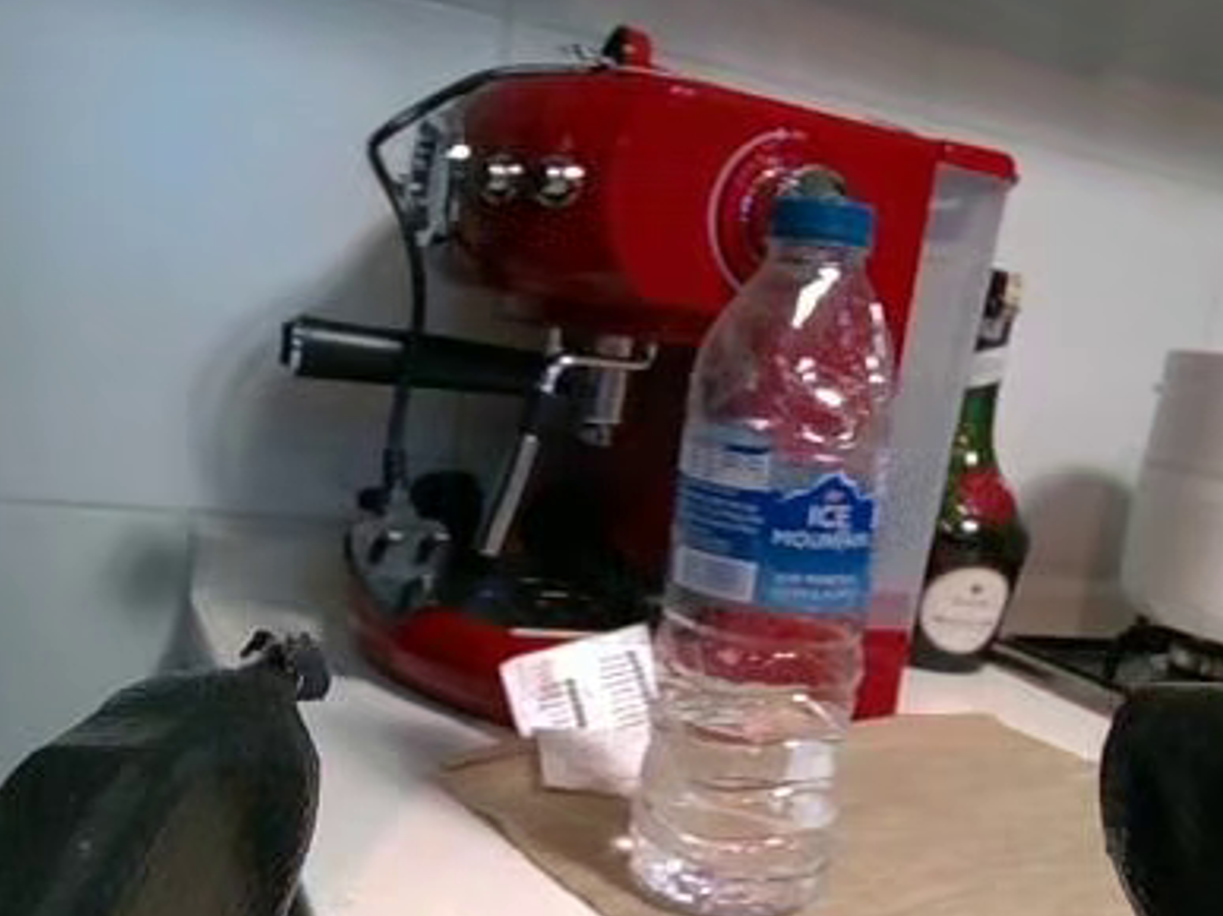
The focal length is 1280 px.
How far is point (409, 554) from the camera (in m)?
0.564
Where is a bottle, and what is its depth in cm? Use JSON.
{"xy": [769, 604], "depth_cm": 36.9}
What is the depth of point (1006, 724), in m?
0.671
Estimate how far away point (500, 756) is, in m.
0.508
